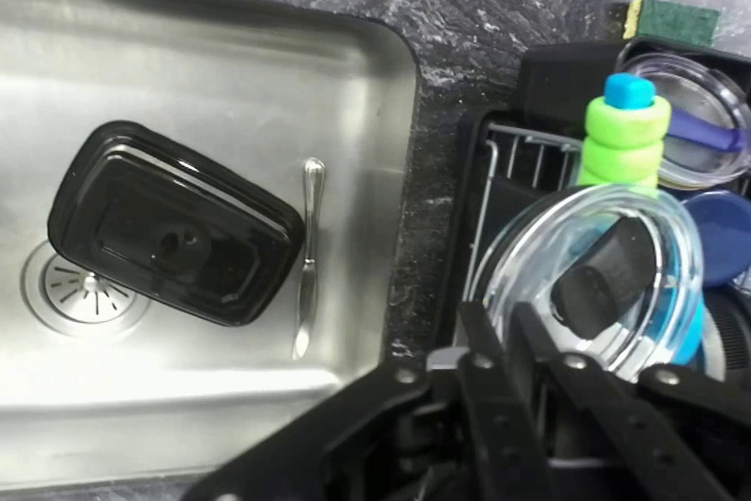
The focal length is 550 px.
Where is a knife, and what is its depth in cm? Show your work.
Pixel: (309, 255)
Opposite edges: (304, 355), (314, 157)
Span in pixels = sqrt((314 - 304)^2 + (355 - 157)^2) = 198 px
Real span ≈ 23.0 cm
Distance = focal length * real span / span in pixels = 550 * 23.0 / 198 = 63.9 cm
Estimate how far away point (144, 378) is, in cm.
60.3
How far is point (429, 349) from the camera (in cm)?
51.6
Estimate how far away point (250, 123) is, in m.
0.532
